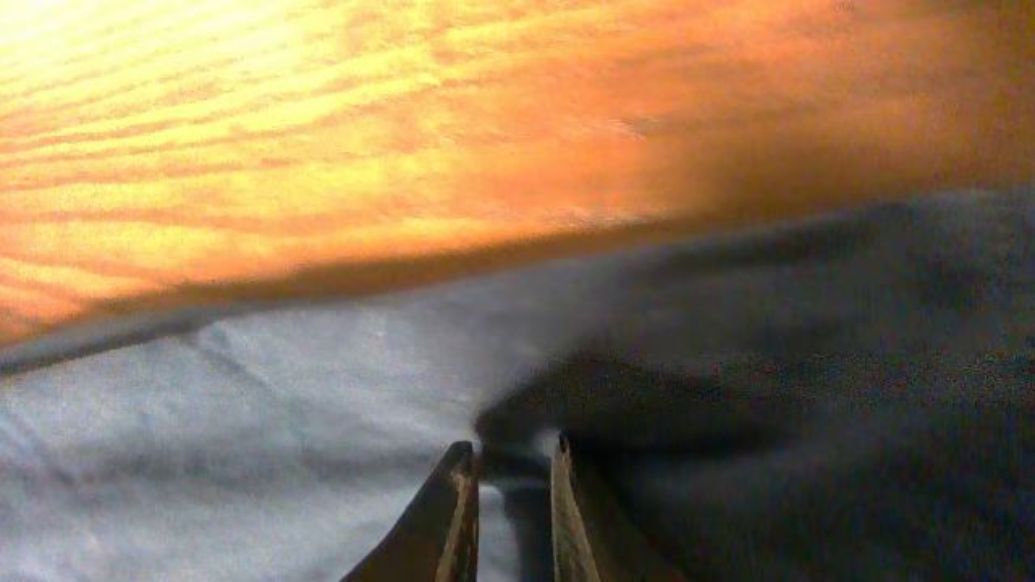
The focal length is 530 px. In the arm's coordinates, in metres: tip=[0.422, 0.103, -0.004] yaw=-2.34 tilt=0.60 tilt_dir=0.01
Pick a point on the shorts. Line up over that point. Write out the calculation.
Shorts: pixel (726, 372)
Going straight down, the gripper lands at: (528, 468)
Offset right in the image ≈ 0.036 m
Offset up in the image ≈ 0.021 m
Image right, in the arm's axes = (cos(yaw), sin(yaw)) = (cos(-2.34), sin(-2.34)) = (-0.696, -0.718)
Image up, in the arm's axes = (-sin(yaw), cos(yaw)) = (0.718, -0.696)
Move = offset right × image right + offset up × image up = 0.036 × (-0.696, -0.718) + 0.021 × (0.718, -0.696) = (-0.010, -0.040) m
Target = tip + move = (0.422, 0.103) + (-0.010, -0.040) = (0.412, 0.063) m
Distance to move = √((-0.010)² + (-0.040)²) = 0.041 m
Already lined up (within 0.02 m)? 0.041 ≥ 0.02, so no
